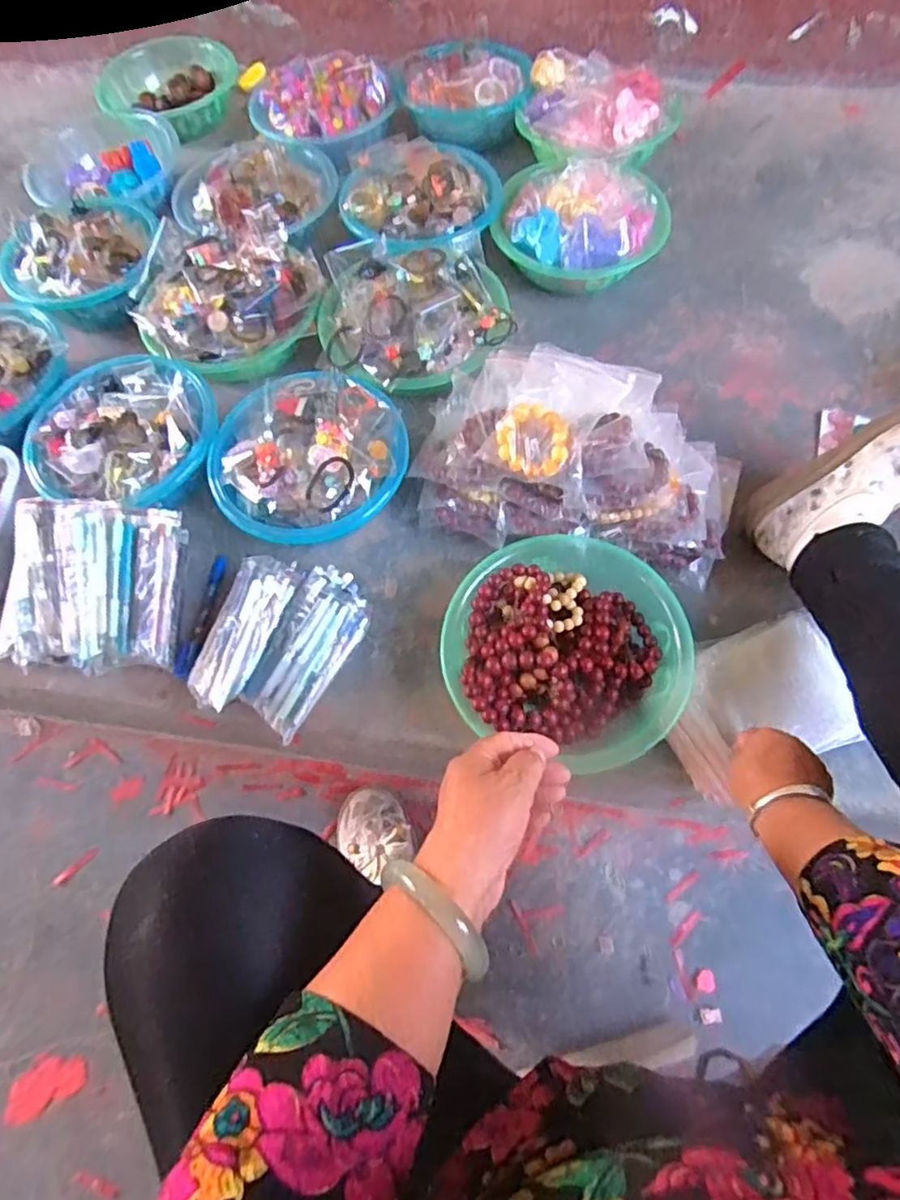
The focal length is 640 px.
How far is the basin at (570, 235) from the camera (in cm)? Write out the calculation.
Edges: (491, 227), (670, 227)
Actual size ≈ 25.0 cm
Size in the image = 670 − 491 = 179 px
Distance from the camera = focal length × actual size ÷ size in the image = 640 × 25.0 ÷ 179 = 89.4 cm
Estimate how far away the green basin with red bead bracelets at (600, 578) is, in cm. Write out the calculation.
Edges: (438, 656), (696, 656)
Actual size ≈ 26.2 cm
Size in the image = 696 − 438 = 258 px
Distance from the camera = focal length × actual size ÷ size in the image = 640 × 26.2 ÷ 258 = 65.0 cm
